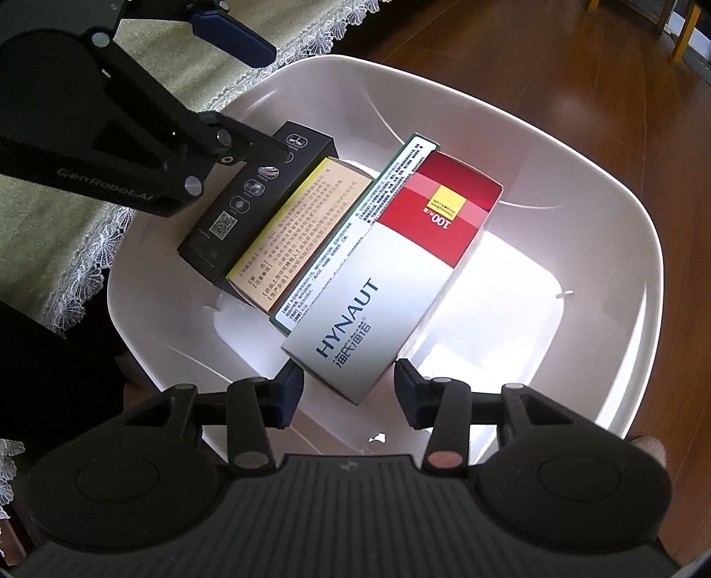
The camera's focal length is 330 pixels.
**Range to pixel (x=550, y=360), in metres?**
Approximately 0.207 meters

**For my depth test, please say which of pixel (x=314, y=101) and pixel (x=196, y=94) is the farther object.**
Pixel (x=196, y=94)

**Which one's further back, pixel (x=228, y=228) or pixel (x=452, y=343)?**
Pixel (x=452, y=343)

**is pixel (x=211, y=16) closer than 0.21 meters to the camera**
Yes

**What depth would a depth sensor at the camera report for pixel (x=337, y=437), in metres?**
Approximately 0.233 meters

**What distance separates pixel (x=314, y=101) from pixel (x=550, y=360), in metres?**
Approximately 0.264 meters

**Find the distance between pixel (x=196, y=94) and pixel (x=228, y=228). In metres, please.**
Approximately 0.263 meters

